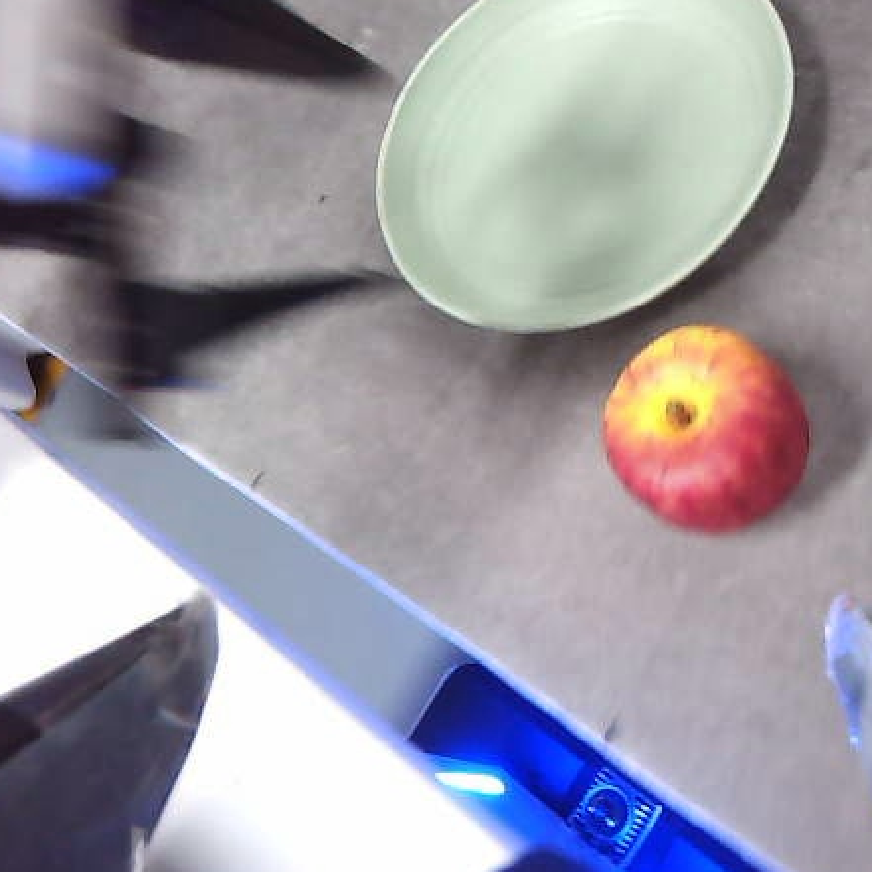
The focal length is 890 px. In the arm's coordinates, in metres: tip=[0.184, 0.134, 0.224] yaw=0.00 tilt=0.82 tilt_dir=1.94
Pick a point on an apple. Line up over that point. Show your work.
Apple: pixel (704, 424)
Where the gripper would land: (739, 731)
Gap right in the image: about 0.005 m (measured in the arm's xy plane; from this camera angle, the point appears left of the landing spot)
Gap up in the image: about 0.094 m
Image right, in the arm's axes = (cos(yaw), sin(yaw)) = (cos(0.00), sin(0.00)) = (1.000, 0.000)
Image up, in the arm's axes = (-sin(yaw), cos(yaw)) = (0.000, 1.000)
Move = gap right * image right + gap up * image up = 0.005 * (1.000, 0.000) + 0.094 * (0.000, 1.000) = (0.005, 0.094) m
Goal = tip + move = (0.184, 0.134) + (0.005, 0.094) = (0.189, 0.228) m
Distance to move = sqrt(0.005^2 + 0.094^2) = 0.094 m
Lined up before moving (within 0.02 m)? 0.094 >= 0.02, so no
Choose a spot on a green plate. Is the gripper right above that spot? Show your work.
Green plate: pixel (586, 131)
Where the gripper would land: (739, 731)
Gap right in the image: about -0.051 m
Gap up in the image: about 0.277 m
Image right, in the arm's axes = (cos(yaw), sin(yaw)) = (cos(0.00), sin(0.00)) = (1.000, 0.000)
Image up, in the arm's axes = (-sin(yaw), cos(yaw)) = (0.000, 1.000)
Move = gap right * image right + gap up * image up = -0.051 * (1.000, 0.000) + 0.277 * (0.000, 1.000) = (-0.051, 0.277) m
Goal = tip + move = (0.184, 0.134) + (-0.051, 0.277) = (0.133, 0.411) m
Distance to move = sqrt((-0.051)^2 + 0.277^2) = 0.282 m
Lined up (within 0.02 m)? 0.282 >= 0.02, so no
